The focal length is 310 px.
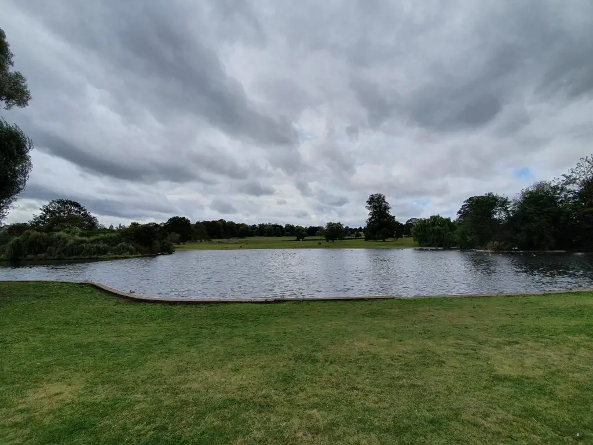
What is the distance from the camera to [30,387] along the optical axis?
374 cm

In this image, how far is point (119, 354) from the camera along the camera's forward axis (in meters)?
4.92

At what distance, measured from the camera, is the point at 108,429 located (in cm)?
288

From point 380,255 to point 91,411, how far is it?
136 ft

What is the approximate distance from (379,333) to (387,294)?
25.3 ft

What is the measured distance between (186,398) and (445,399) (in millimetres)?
2838

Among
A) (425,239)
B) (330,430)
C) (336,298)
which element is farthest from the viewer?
(425,239)

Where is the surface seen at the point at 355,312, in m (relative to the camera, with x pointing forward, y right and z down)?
(8.05, 1.56, 2.36)

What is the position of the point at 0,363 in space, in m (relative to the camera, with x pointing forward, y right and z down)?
(4.56, -4.42, 2.09)

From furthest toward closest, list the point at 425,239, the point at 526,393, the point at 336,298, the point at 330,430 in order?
the point at 425,239, the point at 336,298, the point at 526,393, the point at 330,430

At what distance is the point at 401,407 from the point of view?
316 centimetres

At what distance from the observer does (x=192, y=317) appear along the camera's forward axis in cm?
784

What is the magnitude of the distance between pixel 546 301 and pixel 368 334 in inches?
272

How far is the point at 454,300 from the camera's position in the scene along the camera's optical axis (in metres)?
9.56

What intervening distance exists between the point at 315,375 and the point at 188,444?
1.77 metres

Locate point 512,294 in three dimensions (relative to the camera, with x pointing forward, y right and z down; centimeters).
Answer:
(1077, 759, 252)

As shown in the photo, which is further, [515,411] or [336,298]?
[336,298]

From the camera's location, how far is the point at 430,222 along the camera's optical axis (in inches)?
2628

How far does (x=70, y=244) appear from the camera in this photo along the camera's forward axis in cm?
4188

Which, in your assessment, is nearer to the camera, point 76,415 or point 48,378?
point 76,415

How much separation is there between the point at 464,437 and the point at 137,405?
324 centimetres

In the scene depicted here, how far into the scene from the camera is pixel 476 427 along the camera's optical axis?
281 cm

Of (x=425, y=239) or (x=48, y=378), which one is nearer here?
(x=48, y=378)
